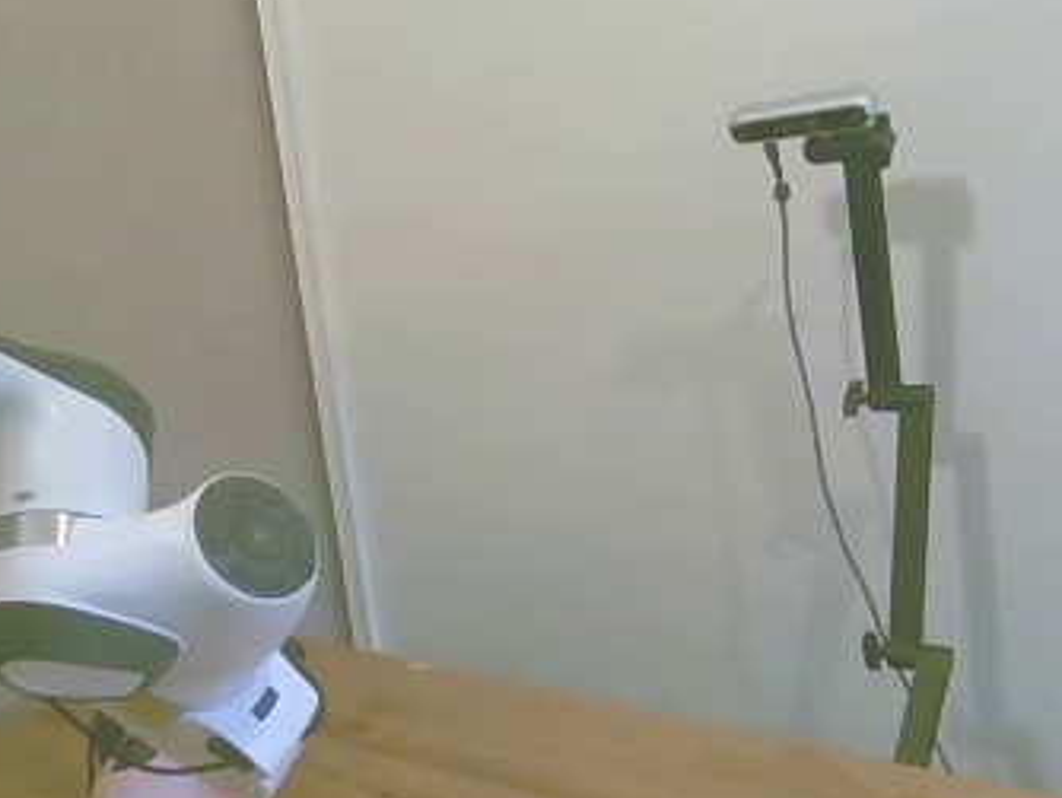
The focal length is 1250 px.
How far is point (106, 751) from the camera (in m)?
0.859
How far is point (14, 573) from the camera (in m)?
0.598
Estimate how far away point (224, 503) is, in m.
0.617
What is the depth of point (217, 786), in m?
0.796
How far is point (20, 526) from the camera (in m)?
0.611
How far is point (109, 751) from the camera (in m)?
0.857
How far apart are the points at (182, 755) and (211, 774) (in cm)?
2.2
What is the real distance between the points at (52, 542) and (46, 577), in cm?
1.9
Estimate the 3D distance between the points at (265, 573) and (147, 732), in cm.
23.3
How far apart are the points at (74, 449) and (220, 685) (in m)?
0.152
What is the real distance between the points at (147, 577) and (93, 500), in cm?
5.5
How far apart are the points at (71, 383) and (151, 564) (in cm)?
11.8
